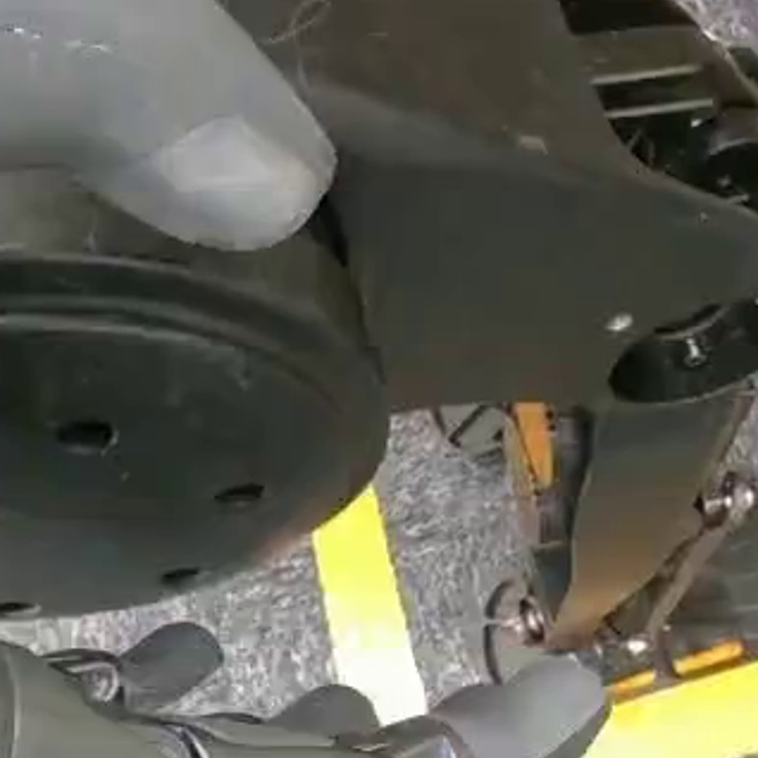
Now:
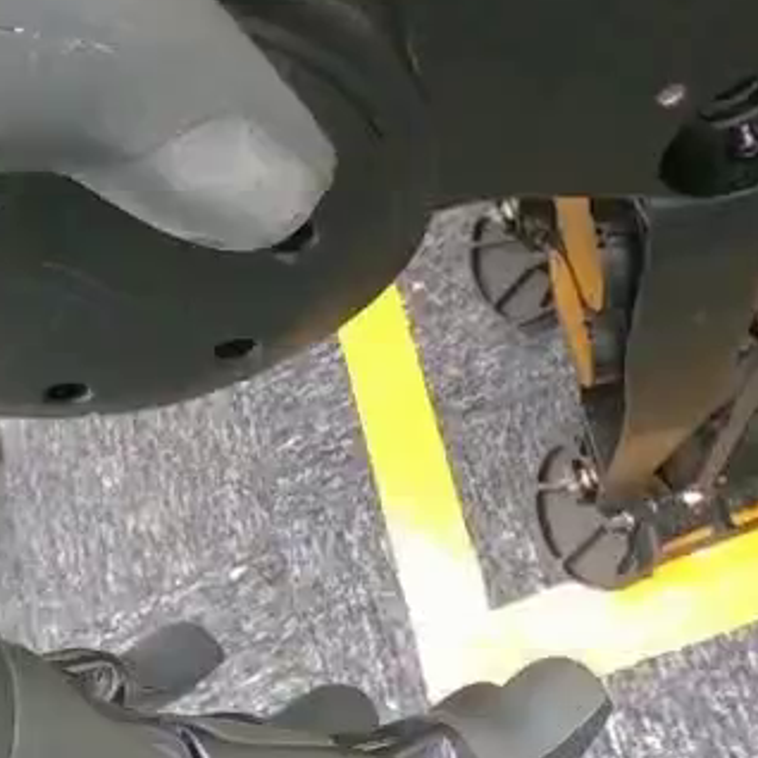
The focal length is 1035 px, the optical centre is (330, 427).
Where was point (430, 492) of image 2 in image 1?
[378, 617]
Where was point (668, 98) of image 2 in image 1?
[616, 325]
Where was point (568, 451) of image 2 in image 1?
[516, 589]
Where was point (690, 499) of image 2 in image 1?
[634, 647]
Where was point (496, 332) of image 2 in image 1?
[450, 462]
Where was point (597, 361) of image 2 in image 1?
[544, 526]
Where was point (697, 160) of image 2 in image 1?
[645, 368]
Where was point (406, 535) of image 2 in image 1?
[351, 656]
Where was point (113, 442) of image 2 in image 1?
hidden
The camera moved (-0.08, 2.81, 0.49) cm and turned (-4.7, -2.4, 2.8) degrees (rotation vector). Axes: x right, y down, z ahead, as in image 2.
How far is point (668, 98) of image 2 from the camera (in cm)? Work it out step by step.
In image 1: (616, 325)
Lens distortion: small
Corrected for the turn = (616, 325) rotated by (4.7, 2.4, -2.8) degrees = (659, 221)
Parallax in y = 221 - 98 = 123 px
Pixels from centre = 221 - 427 = -206 px
Depth = (focal length × move down - pixels from centre × move ahead) / parallax = (1035 × 2.81 - (-206) × 0.49) / 123 = (2908.35 - (-100.94)) / 123 = 3009.29 / 123 = 24.5 cm
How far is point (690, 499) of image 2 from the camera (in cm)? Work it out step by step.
In image 1: (634, 647)
Lens distortion: small
Corrected for the turn = (634, 647) rotated by (4.7, 2.4, -2.8) degrees = (686, 546)
Parallax in y = 546 - 499 = 47 px
Pixels from centre = 546 - 427 = 119 px
Depth = (focal length × move down - pixels from centre × move ahead) / parallax = (1035 × 2.81 - 119 × 0.49) / 47 = (2908.35 - 58.31) / 47 = 2850.04 / 47 = 60.6 cm
